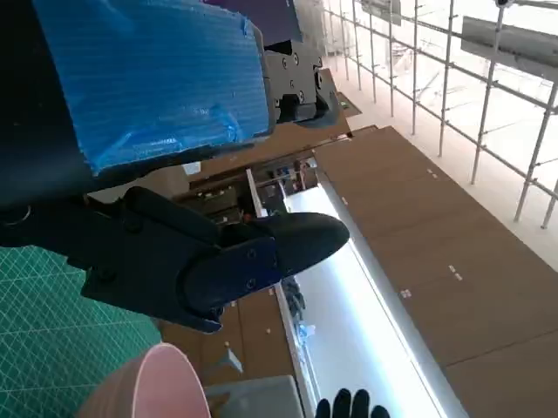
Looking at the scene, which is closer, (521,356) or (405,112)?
(521,356)

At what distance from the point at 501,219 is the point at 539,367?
137.3 cm

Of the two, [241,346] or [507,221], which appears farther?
[507,221]

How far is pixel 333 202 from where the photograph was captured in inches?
121.04

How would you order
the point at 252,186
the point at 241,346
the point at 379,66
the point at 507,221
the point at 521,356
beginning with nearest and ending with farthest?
the point at 521,356 < the point at 241,346 < the point at 507,221 < the point at 252,186 < the point at 379,66

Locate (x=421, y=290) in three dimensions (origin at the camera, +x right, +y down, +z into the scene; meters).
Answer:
(0.874, 0.483, 2.073)

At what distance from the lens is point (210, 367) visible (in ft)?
4.871

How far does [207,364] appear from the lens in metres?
2.038

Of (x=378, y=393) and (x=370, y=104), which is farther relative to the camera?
(x=370, y=104)

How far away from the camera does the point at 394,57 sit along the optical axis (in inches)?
155.94

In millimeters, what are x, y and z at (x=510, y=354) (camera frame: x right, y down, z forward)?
(1156, 715, 1682)

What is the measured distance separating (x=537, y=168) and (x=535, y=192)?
25.0cm

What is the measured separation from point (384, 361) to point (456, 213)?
117.0cm

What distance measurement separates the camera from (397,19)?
3764 mm

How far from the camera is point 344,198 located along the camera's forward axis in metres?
2.871

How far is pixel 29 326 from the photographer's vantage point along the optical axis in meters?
0.314

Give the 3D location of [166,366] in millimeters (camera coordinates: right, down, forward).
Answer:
(-115, 159, 349)

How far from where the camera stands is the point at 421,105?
12.027 ft

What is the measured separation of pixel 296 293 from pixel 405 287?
86.4 cm

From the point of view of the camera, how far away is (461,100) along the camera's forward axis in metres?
3.170

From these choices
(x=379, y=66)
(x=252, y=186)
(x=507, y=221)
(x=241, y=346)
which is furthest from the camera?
(x=379, y=66)

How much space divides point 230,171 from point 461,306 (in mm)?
2439

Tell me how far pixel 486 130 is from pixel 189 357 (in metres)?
3.012
